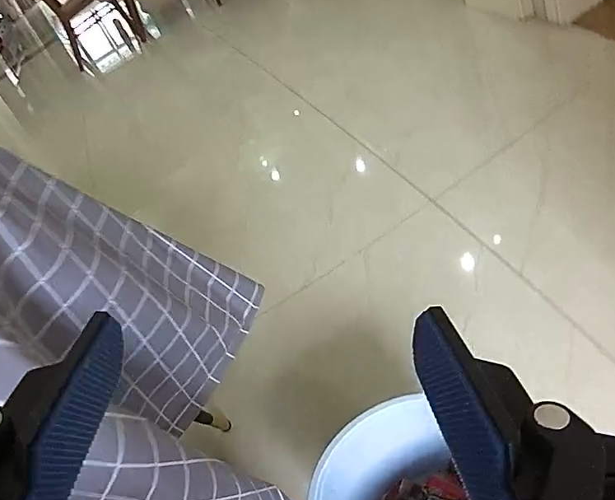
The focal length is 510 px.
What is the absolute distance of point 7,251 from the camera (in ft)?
1.030

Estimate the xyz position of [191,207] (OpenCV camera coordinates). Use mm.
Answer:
(-325, -118, 1398)

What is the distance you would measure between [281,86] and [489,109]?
75.3 cm

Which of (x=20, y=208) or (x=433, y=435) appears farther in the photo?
(x=433, y=435)

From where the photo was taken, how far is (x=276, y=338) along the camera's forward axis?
1010 mm

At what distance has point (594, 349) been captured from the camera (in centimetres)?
74.3

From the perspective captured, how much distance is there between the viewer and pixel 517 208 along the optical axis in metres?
0.989

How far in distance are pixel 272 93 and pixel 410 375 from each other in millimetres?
1138

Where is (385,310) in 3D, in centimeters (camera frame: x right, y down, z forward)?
(14.9, 11.7, 95.7)

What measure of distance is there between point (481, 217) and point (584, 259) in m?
0.243

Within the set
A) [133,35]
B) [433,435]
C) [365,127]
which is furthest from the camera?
[133,35]

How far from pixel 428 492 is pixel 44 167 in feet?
6.647

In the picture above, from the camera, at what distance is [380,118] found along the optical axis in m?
1.354

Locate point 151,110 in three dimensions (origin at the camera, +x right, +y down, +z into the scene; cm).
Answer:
(-63.4, -56.2, 195.0)

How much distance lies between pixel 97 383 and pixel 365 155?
122.4 cm

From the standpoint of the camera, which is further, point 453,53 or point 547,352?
point 453,53

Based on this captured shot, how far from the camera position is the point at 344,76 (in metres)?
1.570

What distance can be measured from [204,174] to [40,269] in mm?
1176

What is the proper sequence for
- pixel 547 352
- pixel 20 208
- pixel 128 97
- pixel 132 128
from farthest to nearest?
pixel 128 97, pixel 132 128, pixel 547 352, pixel 20 208

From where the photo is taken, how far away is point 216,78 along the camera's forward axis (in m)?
1.919

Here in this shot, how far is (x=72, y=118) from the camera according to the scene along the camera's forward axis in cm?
227.3

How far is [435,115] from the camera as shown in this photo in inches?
50.19

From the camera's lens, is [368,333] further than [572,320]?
Yes
